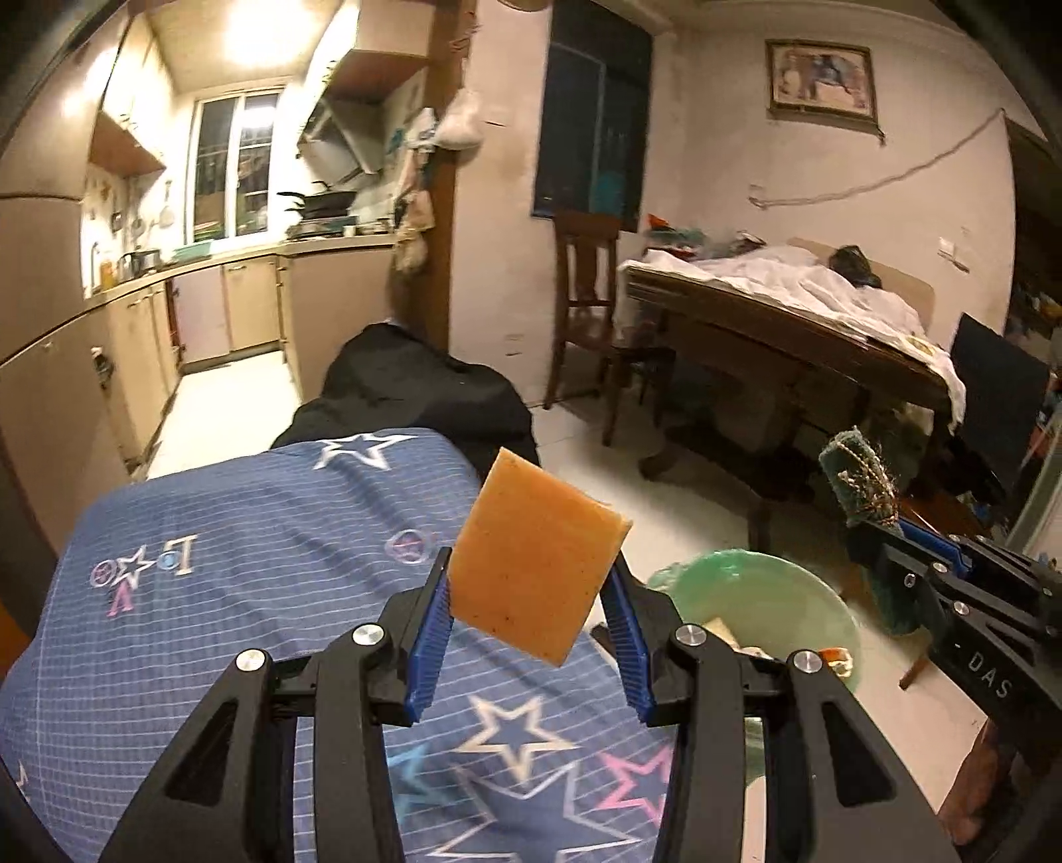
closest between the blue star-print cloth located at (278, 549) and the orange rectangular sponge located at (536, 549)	orange rectangular sponge
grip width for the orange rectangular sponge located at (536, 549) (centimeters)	3.7
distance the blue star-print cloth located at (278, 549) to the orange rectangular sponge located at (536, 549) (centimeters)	33.9
